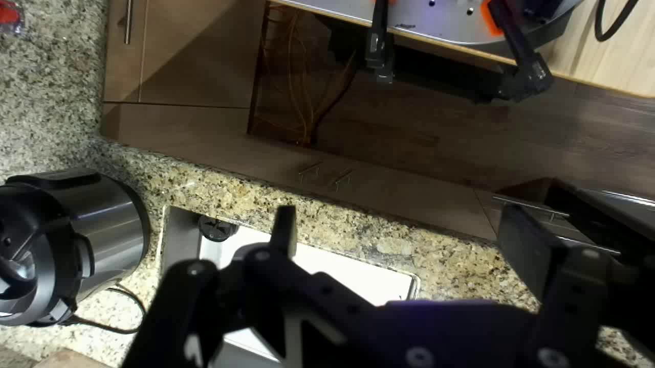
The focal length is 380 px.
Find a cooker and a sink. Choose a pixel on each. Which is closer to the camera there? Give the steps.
Cooker: pixel (77, 248), depth ≈ 59.2 cm
Sink: pixel (357, 273), depth ≈ 77.7 cm
Depths: 59.2 < 77.7
Closer: cooker
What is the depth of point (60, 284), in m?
0.572
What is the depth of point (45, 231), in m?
0.555
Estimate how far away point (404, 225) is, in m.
0.657
